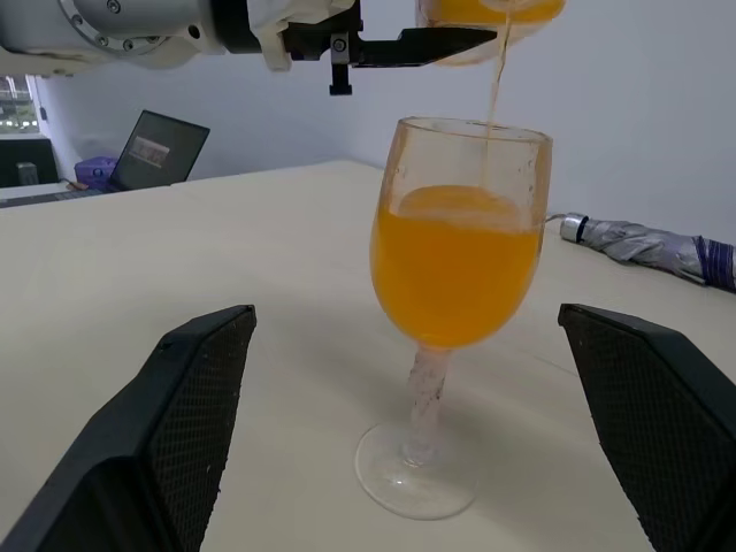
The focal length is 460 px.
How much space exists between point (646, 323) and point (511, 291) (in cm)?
10.6

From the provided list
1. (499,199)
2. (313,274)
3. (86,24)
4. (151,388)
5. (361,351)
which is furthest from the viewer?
(313,274)

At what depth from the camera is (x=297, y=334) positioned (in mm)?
350

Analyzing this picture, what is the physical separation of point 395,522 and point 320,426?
0.071 meters

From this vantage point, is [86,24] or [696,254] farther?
[696,254]

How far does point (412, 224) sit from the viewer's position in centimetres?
17.7

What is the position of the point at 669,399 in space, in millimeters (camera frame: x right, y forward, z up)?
(46, 68, -19)

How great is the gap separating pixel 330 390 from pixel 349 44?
0.206m

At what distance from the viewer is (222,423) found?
8.1 cm

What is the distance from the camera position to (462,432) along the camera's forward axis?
266 mm

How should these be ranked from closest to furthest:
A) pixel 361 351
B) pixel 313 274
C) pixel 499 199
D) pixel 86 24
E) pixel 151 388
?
pixel 151 388 → pixel 499 199 → pixel 86 24 → pixel 361 351 → pixel 313 274

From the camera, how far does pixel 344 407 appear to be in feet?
0.915

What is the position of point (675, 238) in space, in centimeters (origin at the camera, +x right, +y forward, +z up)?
(35.9, 51.6, 4.1)

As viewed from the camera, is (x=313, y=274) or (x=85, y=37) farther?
(x=313, y=274)

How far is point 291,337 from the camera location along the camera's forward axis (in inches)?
13.56

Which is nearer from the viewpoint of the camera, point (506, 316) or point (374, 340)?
point (506, 316)

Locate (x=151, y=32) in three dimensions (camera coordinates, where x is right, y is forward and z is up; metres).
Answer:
(-0.113, 0.242, 0.130)

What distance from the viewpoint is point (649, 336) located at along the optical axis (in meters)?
0.075

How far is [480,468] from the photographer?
0.797 feet

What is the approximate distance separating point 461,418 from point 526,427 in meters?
0.039

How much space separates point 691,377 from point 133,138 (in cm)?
118.1

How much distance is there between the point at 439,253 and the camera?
174mm

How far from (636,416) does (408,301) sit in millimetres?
116
